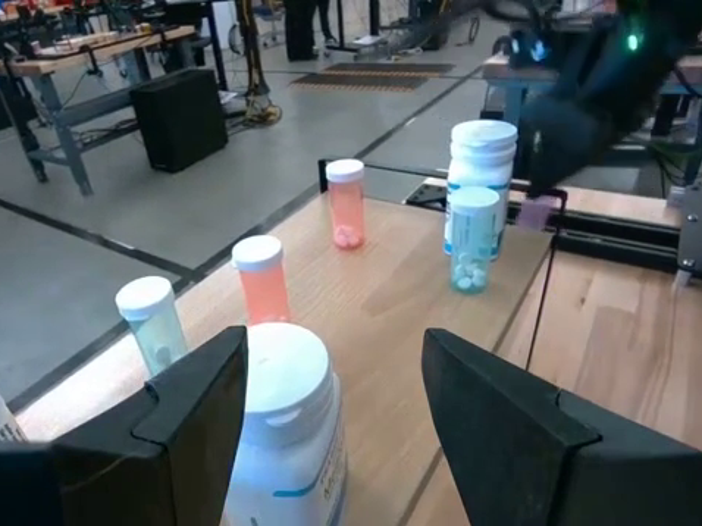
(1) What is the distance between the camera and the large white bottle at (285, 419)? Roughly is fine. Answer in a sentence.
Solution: The camera's distance to the large white bottle at (285, 419) comes out to 13 centimetres.
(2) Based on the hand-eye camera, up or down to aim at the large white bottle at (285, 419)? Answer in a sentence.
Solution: In the gripper's camera frame, the direction toward the large white bottle at (285, 419) is down.
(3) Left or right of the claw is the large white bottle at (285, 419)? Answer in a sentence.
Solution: The lateral correction needed for the large white bottle at (285, 419) is to the left.
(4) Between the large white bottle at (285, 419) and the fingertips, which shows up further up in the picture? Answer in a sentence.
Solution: The fingertips are further up in the picture.
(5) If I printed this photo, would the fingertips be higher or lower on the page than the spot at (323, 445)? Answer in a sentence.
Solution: In the photo, the fingertips appear higher than the spot at (323, 445).
